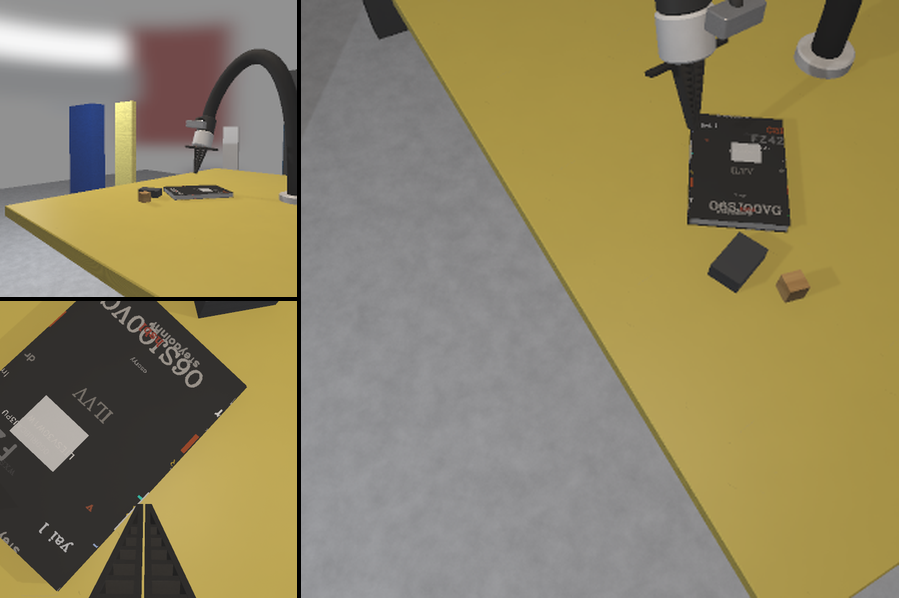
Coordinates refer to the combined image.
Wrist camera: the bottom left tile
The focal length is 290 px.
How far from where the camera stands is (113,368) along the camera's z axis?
204 mm

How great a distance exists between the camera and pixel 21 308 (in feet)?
0.716

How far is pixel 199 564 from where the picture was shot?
210 millimetres

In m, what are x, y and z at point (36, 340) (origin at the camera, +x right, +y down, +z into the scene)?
(-0.078, -0.076, 0.202)

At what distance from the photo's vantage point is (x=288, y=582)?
21.3 centimetres

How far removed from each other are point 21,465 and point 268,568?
19.1 cm

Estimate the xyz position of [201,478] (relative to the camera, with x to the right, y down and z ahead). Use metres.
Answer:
(0.040, 0.021, 0.216)

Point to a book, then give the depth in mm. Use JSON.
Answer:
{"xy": [80, 430], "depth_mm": 198}

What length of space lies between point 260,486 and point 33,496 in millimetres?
163

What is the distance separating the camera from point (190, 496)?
21.4 cm

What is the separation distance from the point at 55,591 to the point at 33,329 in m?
0.190

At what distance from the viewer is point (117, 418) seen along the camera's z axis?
20.1 cm

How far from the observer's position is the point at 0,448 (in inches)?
7.62

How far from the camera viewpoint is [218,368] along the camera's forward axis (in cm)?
21.0

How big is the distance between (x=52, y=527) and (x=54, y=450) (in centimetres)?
5.2
